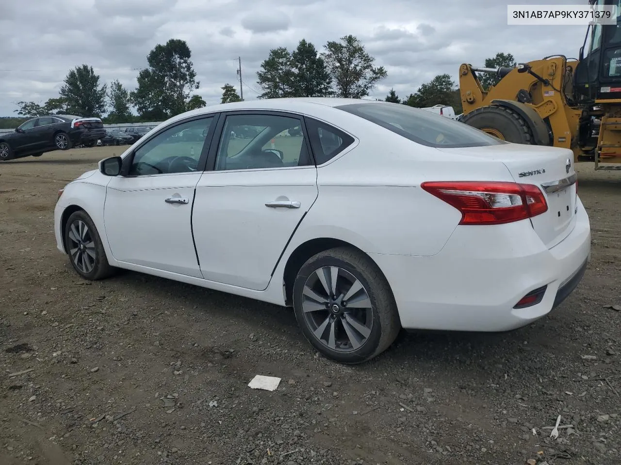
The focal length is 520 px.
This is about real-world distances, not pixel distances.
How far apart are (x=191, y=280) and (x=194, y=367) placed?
2.89ft

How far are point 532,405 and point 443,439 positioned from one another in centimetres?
59

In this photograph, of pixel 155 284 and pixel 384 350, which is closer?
pixel 384 350

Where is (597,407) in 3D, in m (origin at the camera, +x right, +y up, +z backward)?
(1.49, -0.91, -2.70)

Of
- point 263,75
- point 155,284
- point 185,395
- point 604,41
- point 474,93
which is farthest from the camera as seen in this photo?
point 263,75

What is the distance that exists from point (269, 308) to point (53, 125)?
749 inches

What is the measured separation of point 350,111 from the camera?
3.35 m

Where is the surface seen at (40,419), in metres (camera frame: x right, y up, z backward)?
(-1.45, -1.01, -2.79)

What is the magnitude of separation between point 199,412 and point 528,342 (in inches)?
85.0

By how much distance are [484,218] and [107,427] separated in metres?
2.22

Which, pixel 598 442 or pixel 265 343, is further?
pixel 265 343

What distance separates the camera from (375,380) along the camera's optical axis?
306 centimetres

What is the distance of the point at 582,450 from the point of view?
7.80 ft

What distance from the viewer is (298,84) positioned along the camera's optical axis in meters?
65.5

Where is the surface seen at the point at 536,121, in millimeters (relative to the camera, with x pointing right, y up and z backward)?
(4215, 2065, -9648)

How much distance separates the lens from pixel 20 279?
5172mm

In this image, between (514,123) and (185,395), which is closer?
(185,395)

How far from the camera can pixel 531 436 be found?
2502 millimetres

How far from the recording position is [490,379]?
3025mm

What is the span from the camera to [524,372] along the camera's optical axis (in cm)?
307

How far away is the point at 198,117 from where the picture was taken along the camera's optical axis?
160 inches

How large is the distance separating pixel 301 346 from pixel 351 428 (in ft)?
3.23

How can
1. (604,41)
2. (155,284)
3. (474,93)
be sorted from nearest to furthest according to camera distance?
(155,284) → (604,41) → (474,93)
